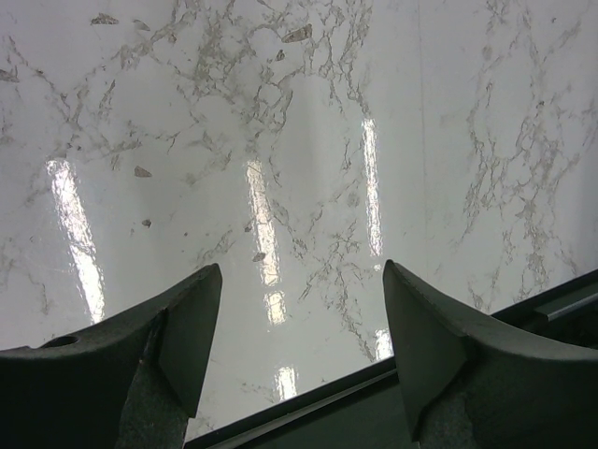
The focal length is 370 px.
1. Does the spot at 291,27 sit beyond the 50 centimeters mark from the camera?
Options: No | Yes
No
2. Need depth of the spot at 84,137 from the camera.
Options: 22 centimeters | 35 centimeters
22 centimeters
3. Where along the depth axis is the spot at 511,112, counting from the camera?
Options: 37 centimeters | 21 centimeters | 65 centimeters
37 centimeters
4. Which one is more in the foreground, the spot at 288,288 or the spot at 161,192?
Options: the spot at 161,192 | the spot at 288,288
the spot at 161,192
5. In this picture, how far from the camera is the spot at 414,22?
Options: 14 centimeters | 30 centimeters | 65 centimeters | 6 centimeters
30 centimeters
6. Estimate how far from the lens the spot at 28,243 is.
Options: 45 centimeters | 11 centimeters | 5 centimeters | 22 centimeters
22 centimeters
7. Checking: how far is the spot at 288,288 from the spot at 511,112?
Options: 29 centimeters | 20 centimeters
29 centimeters
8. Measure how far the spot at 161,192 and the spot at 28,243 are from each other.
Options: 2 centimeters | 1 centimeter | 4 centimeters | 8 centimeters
8 centimeters
